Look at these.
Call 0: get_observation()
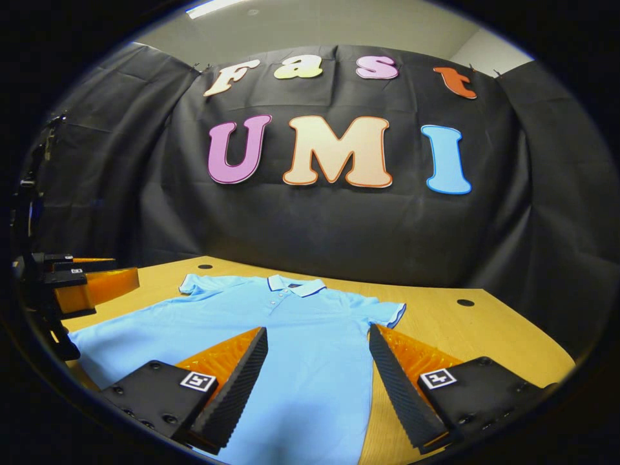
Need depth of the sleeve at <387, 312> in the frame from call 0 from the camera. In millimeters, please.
390
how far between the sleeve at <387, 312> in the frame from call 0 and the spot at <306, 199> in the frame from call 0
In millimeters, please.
458
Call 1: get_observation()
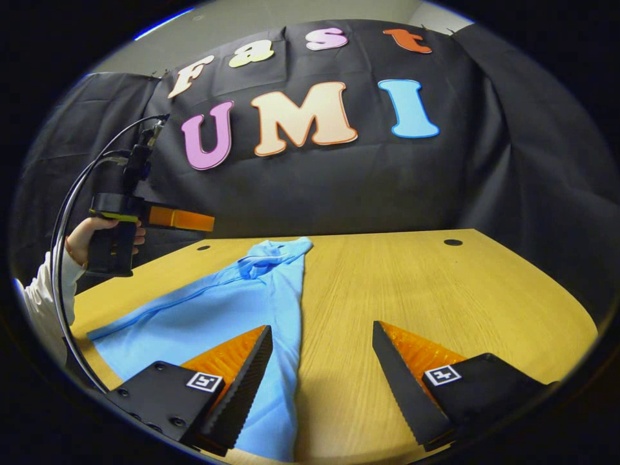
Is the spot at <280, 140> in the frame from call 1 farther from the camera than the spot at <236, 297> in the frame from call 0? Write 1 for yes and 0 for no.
1
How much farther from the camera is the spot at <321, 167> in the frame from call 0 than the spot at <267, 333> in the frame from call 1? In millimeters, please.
524
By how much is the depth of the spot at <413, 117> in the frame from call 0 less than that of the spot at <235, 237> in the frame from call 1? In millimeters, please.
235
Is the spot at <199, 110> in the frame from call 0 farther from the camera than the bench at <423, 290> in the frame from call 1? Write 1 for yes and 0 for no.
1
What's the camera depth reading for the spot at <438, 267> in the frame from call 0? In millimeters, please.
577
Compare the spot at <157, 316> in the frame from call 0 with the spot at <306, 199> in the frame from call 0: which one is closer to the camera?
spot at <157, 316> in the frame from call 0
